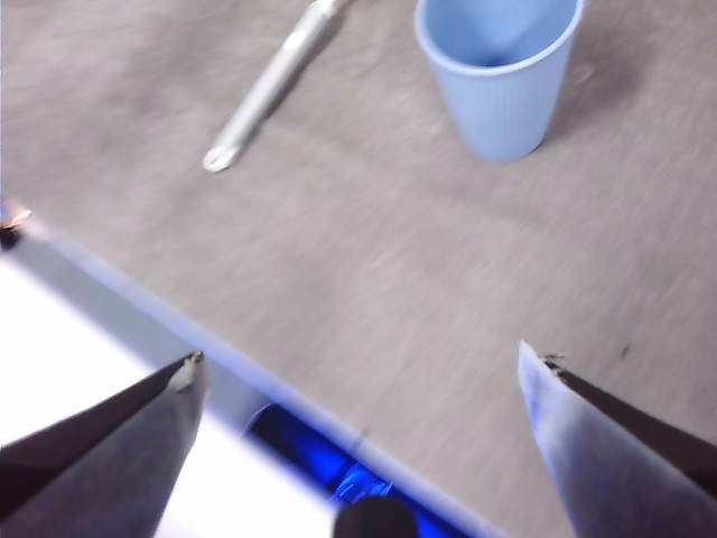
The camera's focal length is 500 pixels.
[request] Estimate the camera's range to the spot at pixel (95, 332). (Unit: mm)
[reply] Approximately 391 mm.
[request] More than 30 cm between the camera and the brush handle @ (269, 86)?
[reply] Yes
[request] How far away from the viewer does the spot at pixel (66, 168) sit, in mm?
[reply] It's 451 mm away.
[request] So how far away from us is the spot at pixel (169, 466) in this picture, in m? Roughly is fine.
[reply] Maybe 0.11 m.
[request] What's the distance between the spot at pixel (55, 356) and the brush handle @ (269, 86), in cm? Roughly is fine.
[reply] Just about 27 cm.
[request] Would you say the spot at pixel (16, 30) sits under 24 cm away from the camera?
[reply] No
